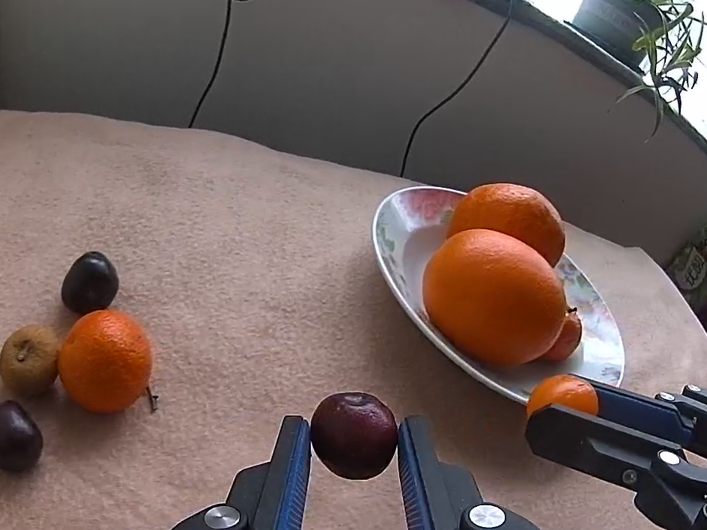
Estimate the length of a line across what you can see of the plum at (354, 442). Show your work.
True size ~ 2.4 cm
Edge pixels: (354, 391), (354, 480)
Size in pixels = 480 - 391 = 89 px
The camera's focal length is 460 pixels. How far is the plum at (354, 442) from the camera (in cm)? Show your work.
Depth = focal length * true size / size in pixels = 460 * 2.4 / 89 = 12.4 cm
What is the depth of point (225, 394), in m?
0.18
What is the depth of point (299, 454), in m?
0.10
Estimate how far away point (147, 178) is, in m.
0.25
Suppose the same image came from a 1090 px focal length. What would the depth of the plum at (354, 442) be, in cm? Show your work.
Depth = focal length * true size / size in pixels = 1090 * 2.4 / 89 = 29.4 cm
